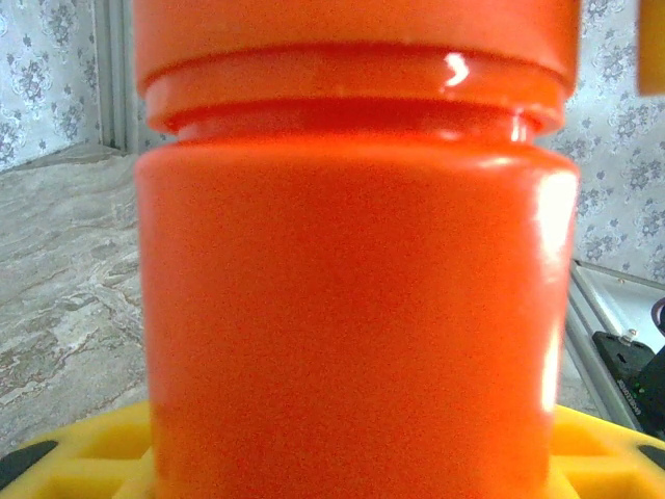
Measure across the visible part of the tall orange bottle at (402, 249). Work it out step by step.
True size: about 5.5 cm
Edges: (141, 249), (569, 249)
Size in the image = 569 - 141 = 428 px
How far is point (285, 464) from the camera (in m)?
0.049
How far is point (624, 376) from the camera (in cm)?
42.8
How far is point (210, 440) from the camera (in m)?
0.050
